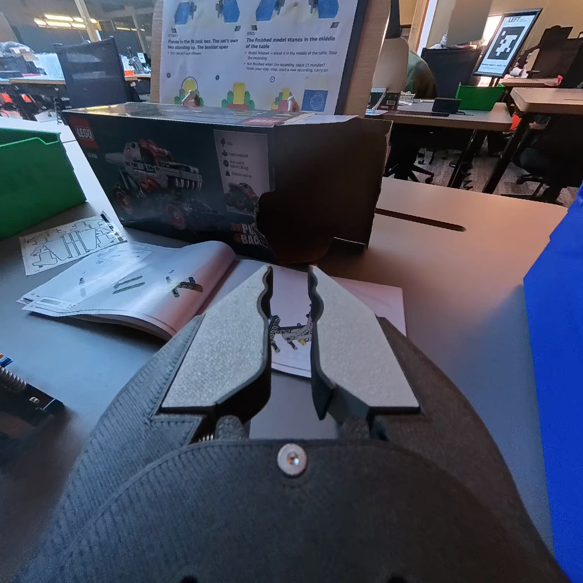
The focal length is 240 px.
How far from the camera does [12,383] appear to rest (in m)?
0.15

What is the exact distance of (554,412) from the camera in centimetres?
15.3

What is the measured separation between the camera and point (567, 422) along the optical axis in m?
0.14

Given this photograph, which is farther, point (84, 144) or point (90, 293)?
point (84, 144)

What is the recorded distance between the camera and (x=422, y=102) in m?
1.59

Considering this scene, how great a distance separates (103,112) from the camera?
26.1cm

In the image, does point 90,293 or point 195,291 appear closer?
point 195,291

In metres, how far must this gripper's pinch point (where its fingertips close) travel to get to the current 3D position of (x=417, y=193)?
0.42

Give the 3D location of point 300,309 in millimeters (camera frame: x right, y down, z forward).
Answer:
(9, 18, 241)

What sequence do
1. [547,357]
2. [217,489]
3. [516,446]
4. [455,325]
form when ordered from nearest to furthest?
[217,489]
[516,446]
[547,357]
[455,325]

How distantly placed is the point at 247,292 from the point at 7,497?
0.19m

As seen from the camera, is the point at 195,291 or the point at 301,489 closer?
the point at 301,489

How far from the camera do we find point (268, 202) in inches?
9.91

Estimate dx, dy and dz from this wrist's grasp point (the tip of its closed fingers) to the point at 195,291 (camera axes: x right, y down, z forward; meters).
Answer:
(-0.091, 0.014, 0.080)

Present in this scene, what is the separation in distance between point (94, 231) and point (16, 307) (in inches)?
5.93

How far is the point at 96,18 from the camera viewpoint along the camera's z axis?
470.2 cm

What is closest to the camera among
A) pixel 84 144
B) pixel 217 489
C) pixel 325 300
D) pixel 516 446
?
pixel 217 489

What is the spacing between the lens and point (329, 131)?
0.22 metres

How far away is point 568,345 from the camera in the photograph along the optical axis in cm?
16.1

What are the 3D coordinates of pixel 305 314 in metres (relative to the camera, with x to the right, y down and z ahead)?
(0.014, 0.022, 0.237)

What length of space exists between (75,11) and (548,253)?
8.00 meters

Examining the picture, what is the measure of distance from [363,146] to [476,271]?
0.637 feet

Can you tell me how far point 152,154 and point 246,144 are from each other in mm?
119

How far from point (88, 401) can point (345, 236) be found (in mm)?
311

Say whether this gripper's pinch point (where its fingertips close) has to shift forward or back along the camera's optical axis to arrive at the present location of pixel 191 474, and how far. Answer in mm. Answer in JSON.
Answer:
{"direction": "back", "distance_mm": 105}

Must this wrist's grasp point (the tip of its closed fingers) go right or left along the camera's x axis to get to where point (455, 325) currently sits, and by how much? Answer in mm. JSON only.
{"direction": "right", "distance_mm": 154}

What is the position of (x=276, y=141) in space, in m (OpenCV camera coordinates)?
(-0.013, -0.128, 0.209)
